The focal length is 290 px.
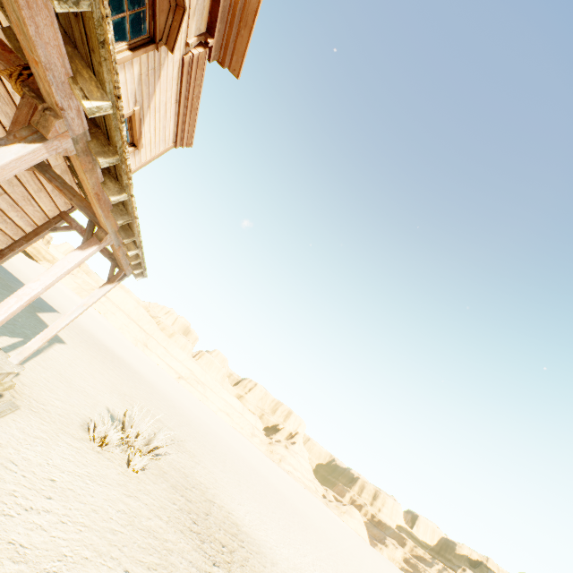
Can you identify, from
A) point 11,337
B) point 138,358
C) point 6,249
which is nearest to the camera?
point 6,249

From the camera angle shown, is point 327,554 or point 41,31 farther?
point 327,554

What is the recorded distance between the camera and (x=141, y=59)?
5047 mm

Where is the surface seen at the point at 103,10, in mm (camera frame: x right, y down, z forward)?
(-1020, -1539, 1597)

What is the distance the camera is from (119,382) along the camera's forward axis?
15391 mm

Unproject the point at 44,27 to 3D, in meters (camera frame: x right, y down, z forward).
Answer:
(-1.44, -1.55, 1.71)

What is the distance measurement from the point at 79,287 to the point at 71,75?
96106 mm

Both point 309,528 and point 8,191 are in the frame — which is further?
point 309,528

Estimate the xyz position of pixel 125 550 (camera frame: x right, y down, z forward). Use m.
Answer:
(-2.29, 3.75, 4.08)

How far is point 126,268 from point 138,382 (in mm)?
18156

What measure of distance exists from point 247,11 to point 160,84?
219cm

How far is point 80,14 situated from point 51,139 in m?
0.99

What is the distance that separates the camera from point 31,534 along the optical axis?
3.17 meters

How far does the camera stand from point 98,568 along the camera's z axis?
3.43 meters

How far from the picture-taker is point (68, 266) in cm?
426

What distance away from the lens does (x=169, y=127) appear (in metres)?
7.29

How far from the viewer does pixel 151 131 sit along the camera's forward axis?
682cm

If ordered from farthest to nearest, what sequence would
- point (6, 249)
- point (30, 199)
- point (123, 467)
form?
point (123, 467) > point (6, 249) > point (30, 199)

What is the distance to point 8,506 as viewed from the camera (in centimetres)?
326

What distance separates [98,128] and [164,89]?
433 centimetres

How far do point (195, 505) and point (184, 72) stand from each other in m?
10.5

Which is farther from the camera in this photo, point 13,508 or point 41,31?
point 13,508

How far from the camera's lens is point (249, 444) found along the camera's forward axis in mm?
74250
